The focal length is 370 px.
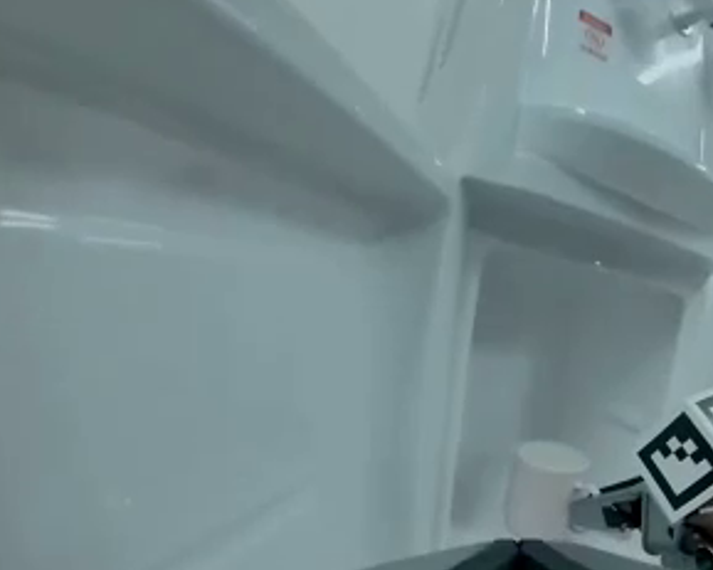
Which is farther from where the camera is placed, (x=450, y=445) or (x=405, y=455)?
(x=450, y=445)

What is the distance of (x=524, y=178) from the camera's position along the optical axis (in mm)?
209

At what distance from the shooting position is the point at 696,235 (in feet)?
0.708

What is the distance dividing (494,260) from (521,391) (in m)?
0.148

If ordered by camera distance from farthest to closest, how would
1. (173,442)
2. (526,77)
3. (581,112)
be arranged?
(526,77) > (581,112) > (173,442)

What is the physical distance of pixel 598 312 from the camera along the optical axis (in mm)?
319

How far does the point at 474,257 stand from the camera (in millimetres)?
240

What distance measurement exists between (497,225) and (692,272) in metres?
0.207

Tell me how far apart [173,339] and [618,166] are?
246 millimetres

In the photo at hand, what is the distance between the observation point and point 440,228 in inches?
8.33

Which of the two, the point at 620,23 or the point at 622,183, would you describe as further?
the point at 620,23

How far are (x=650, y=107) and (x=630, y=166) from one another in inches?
4.74

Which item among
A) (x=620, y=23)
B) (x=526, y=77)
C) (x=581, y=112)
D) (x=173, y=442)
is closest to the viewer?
(x=173, y=442)

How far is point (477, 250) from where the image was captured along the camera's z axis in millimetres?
239

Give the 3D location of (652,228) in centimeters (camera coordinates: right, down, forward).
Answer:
(20.5, -5.2, 21.3)

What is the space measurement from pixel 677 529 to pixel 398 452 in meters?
0.206

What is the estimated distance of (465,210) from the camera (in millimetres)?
222

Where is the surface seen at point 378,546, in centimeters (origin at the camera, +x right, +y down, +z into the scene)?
(0.2, 15.8, 20.0)

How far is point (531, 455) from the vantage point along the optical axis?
32.1 centimetres

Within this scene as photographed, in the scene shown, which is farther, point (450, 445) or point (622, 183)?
point (450, 445)

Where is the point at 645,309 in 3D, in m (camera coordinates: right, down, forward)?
(0.271, 0.014, 0.285)

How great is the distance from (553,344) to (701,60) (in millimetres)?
344

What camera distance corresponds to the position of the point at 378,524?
20.1 centimetres
